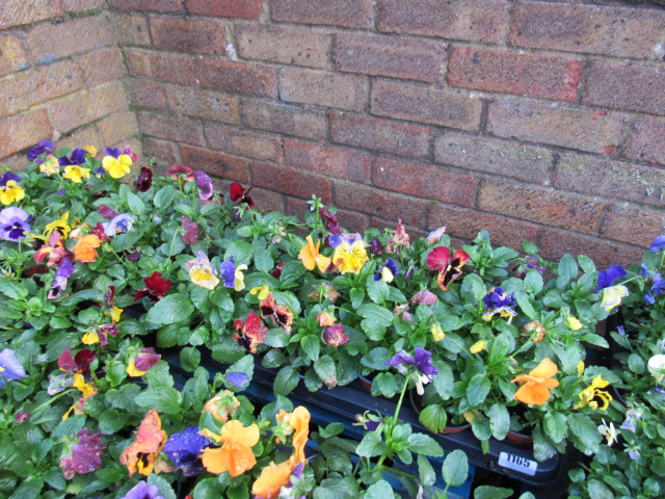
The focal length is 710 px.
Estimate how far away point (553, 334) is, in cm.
82.1
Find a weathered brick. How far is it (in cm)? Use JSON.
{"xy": [557, 125], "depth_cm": 95.7}
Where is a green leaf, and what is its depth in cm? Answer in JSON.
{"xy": [170, 310], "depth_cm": 87.2}
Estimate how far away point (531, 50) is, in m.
0.92
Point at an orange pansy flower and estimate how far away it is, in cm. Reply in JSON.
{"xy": [145, 445], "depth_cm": 72.2}
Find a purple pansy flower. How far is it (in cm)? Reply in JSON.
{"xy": [186, 450], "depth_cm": 72.9}
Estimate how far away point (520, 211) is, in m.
1.06
